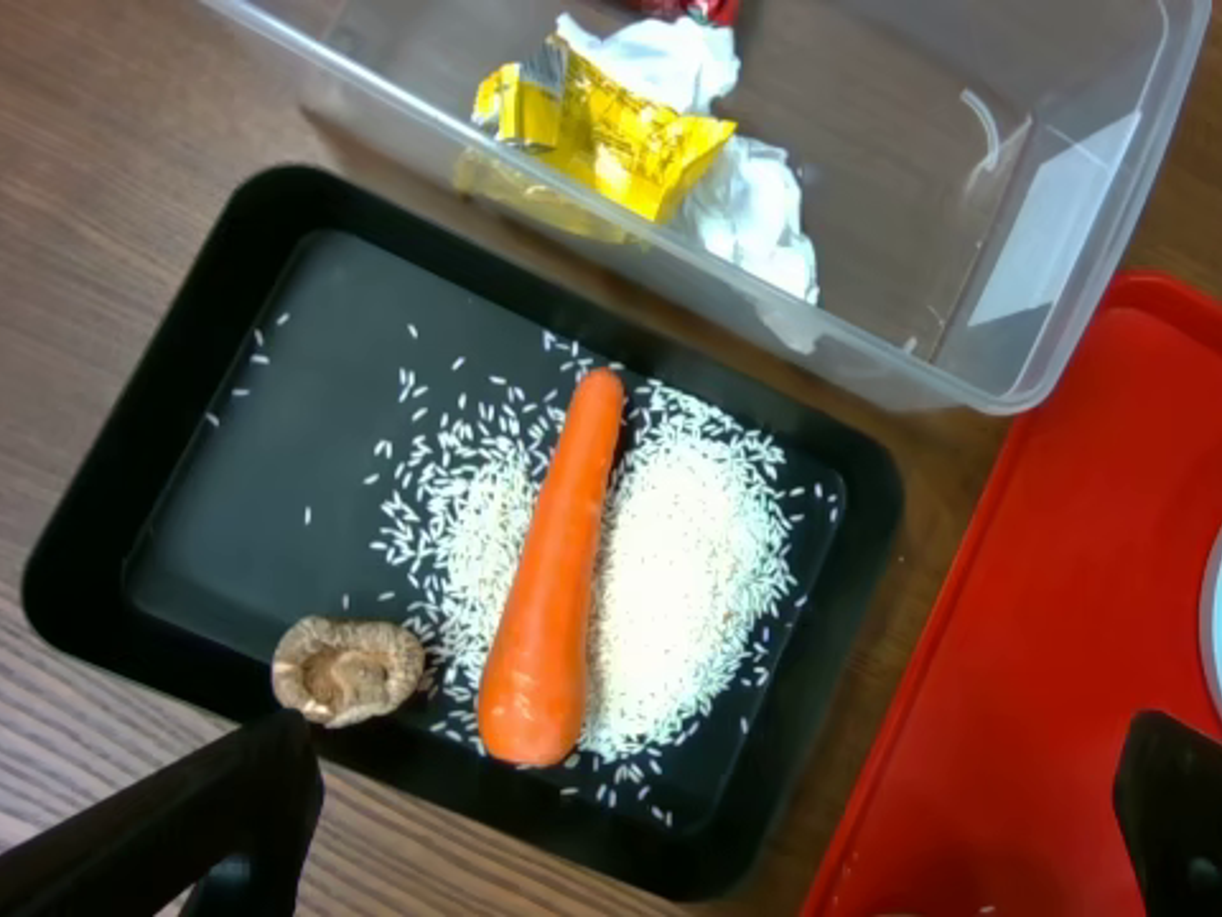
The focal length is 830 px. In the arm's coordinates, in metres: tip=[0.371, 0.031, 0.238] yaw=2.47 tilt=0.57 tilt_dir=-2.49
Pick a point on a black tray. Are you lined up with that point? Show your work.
Black tray: pixel (182, 564)
Spot straight below the gripper: (624, 598)
Offset right in the picture ≈ -0.169 m
Offset up in the picture ≈ 0.011 m
Picture right, in the arm's axes = (cos(yaw), sin(yaw)) = (cos(2.47), sin(2.47)) = (-0.783, 0.622)
Picture up, in the arm's axes = (-sin(yaw), cos(yaw)) = (-0.622, -0.783)
Move = offset right × picture right + offset up × picture up = -0.169 × (-0.783, 0.622) + 0.011 × (-0.622, -0.783) = (0.125, -0.114) m
Target = tip + move = (0.371, 0.031) + (0.125, -0.114) = (0.496, -0.083) m
Distance to move = √(0.125² + (-0.114)²) = 0.169 m
Lined up (within 0.02 m)? 0.169 ≥ 0.02, so no
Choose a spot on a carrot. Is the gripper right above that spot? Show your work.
Carrot: pixel (533, 683)
Spot straight below the gripper: (624, 598)
Offset right in the picture ≈ -0.033 m
Offset up in the picture ≈ -0.028 m
Picture right, in the arm's axes = (cos(yaw), sin(yaw)) = (cos(2.47), sin(2.47)) = (-0.783, 0.622)
Picture up, in the arm's axes = (-sin(yaw), cos(yaw)) = (-0.622, -0.783)
Move = offset right × picture right + offset up × picture up = -0.033 × (-0.783, 0.622) + (-0.028) × (-0.622, -0.783) = (0.043, 0.001) m
Target = tip + move = (0.371, 0.031) + (0.043, 0.001) = (0.414, 0.032) m
Distance to move = √(0.043² + 0.001²) = 0.043 m
Lined up (within 0.02 m)? 0.043 ≥ 0.02, so no
